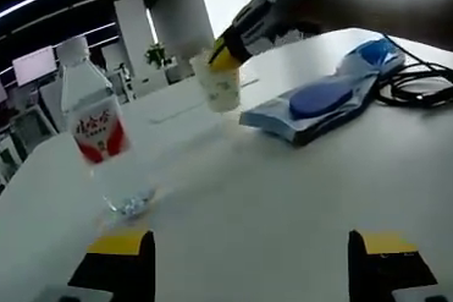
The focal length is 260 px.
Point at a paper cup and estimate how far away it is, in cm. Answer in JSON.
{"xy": [220, 84], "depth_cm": 36.5}
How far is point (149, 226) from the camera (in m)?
0.200
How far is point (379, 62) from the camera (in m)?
0.418
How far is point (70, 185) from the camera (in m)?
0.327
